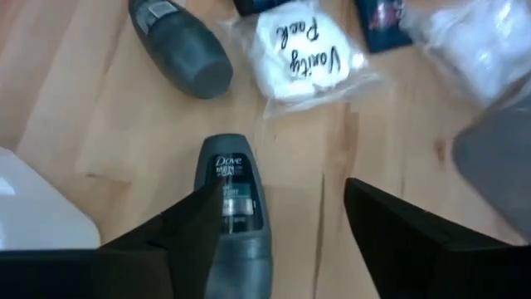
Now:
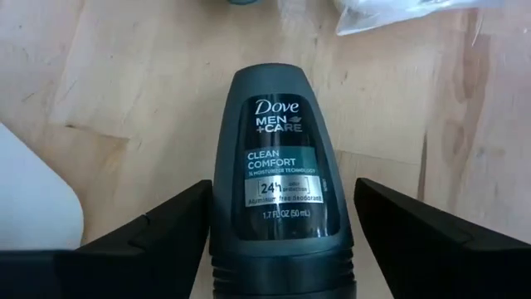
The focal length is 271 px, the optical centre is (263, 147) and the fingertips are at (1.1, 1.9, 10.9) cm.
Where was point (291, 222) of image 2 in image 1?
[237, 224]
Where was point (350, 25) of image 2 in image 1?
[274, 111]
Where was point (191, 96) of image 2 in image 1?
[173, 155]
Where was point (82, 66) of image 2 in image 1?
[98, 134]
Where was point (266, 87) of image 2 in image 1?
[223, 149]
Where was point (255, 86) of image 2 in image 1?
[216, 148]
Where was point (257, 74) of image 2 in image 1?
[218, 141]
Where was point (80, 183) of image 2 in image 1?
[97, 215]
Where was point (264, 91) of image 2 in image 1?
[221, 151]
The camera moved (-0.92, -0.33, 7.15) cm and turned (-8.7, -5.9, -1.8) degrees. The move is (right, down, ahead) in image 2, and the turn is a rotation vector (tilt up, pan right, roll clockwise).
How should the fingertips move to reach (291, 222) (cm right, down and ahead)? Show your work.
Same point in image 1: (237, 224)
Lens distortion: small
Without the rotation = (237, 224) rotated by (8.7, 5.9, 1.8) degrees = (264, 180)
Shift in y = 180 − 222 = -42 px
Pixels from centre = 180 − 147 = 33 px
Depth = (focal length × move down − pixels from centre × move ahead) / shift = (271 × (-0.33) − 33 × 7.15) / (-42) = (-89.43 − 235.95) / (-42) = -325.38 / (-42) = 7.7 cm
Right of the camera = (x − centre x) × depth / focal length = (291 − 263) × 7.7 / 271 = 0.8 cm
Down from the camera = (y − centre y) × depth / focal length = (222 − 147) × 7.7 / 271 = 2.1 cm
From the fingertips = (right, down, depth) − fingertips = (0.8, 2.1, 7.7) − (1.1, 1.9, 10.9) = (-0.3, 0.2, -3.2) cm
Between the fingers? maybe
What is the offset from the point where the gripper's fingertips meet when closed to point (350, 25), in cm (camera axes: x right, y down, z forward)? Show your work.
Same point in image 1: (274, 111)
Lens distortion: small
Without the rotation = (274, 111) rotated by (8.7, 5.9, 1.8) degrees = (305, 68)
Shift in x = 305 − 350 = -45 px
Pixels from centre = 305 − 263 = 42 px
Depth = (focal length × move right − pixels from centre × move ahead) / shift = (271 × (-0.92) − 42 × 7.15) / (-45) = (-249.32 − 300.3) / (-45) = -549.62 / (-45) = 12.2 cm
Right of the camera = (x − centre x) × depth / focal length = (350 − 263) × 12.2 / 271 = 3.9 cm
Down from the camera = (y − centre y) × depth / focal length = (25 − 147) × 12.2 / 271 = -5.5 cm
From the fingertips = (right, down, depth) − fingertips = (3.9, -5.5, 12.2) − (1.1, 1.9, 10.9) = (2.8, -7.4, 1.3) cm
Between the fingers? no
